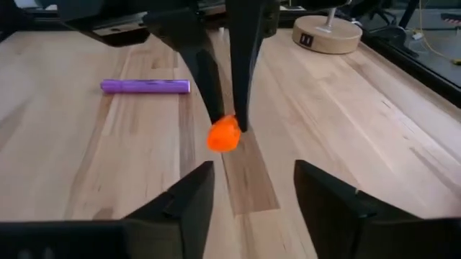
If you set aside whichever of the orange marker @ 223,139 and the purple marker @ 112,86 is farther from the camera, is the orange marker @ 223,139 what remains? yes
For someone standing across from the camera and looking straight back at it, is the orange marker @ 223,139 to the left or right of the purple marker @ 112,86? left
Would the purple marker @ 112,86 need a longer hook than the orange marker @ 223,139 to pull it in to the camera? yes
Suppose the picture is reflected across a vertical line. Would the orange marker @ 223,139 then sit to the right or left of the purple marker @ 112,86? left
